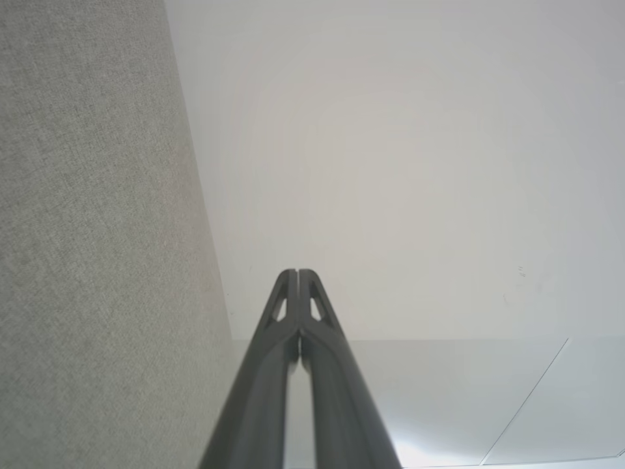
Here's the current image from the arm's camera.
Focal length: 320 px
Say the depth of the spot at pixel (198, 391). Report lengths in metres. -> About 0.379 metres.
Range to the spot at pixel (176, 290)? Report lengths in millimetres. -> I'd estimate 311 millimetres.
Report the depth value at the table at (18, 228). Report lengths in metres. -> Roughly 0.143 metres.
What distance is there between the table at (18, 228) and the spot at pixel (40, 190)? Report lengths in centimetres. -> About 2.3 centimetres.
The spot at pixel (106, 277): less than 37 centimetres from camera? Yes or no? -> yes
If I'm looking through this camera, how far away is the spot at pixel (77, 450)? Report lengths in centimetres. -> Somewhere near 18.3 centimetres.
